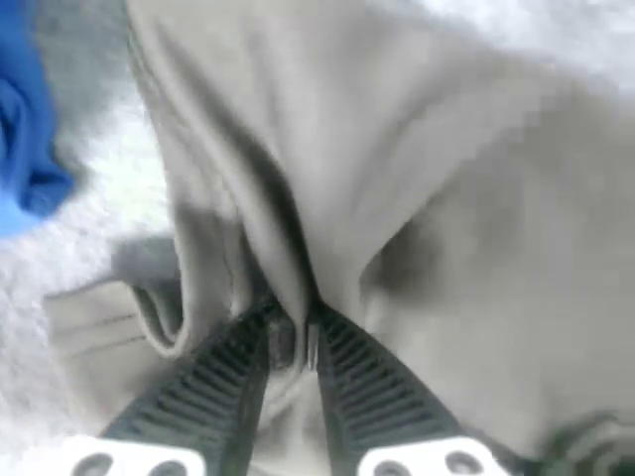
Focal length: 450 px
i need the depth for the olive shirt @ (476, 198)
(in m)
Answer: 0.124 meters.
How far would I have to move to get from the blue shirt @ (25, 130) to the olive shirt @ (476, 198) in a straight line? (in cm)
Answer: 11.9 centimeters.
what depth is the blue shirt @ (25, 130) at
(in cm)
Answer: 11.2 centimeters.
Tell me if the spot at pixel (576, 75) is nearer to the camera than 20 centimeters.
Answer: Yes.
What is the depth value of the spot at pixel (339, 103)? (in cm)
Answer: 11.2 centimeters.
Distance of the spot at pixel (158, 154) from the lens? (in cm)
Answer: 12.1 centimeters.
